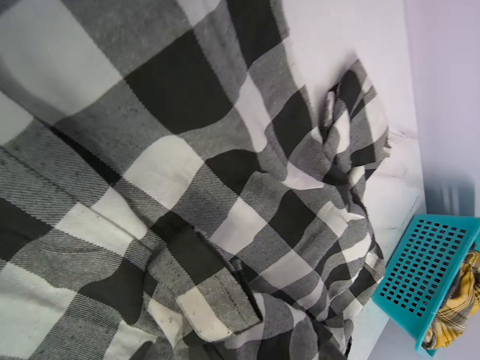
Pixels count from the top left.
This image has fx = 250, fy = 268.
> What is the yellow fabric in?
The yellow fabric is in the teal basket.
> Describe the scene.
A black, grey and white checked garment is spread over a pale, marble-like surface and fills most of the view. To the right is a plastic container with holes in its side, holding some patterned cloth. A plain pale wall is behind it.
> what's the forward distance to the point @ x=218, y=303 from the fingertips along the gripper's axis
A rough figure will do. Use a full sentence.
In the gripper's forward direction, the gap from the tips to the point @ x=218, y=303 measures 55mm.
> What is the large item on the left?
It is a checked garment, which looks like a shirt.
